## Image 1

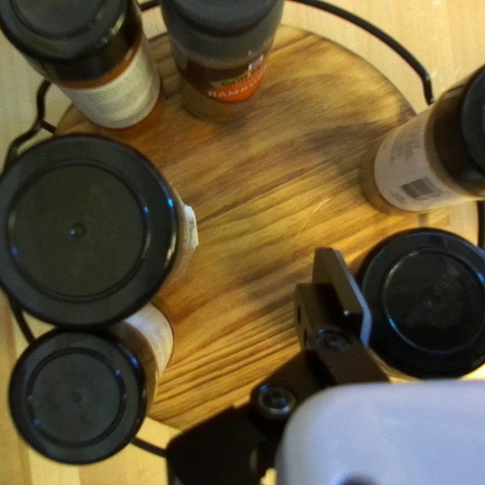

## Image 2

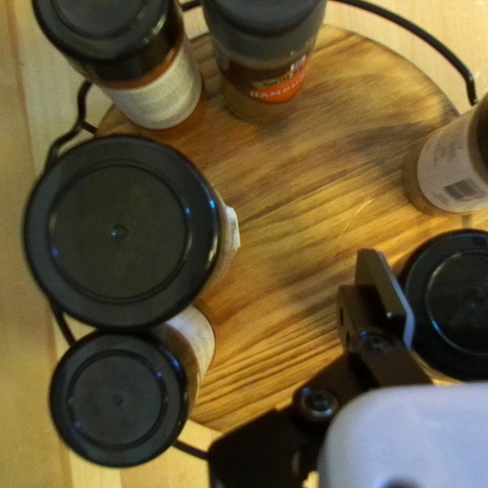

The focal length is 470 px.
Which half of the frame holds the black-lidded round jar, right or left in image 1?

left

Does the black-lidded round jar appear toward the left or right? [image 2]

left

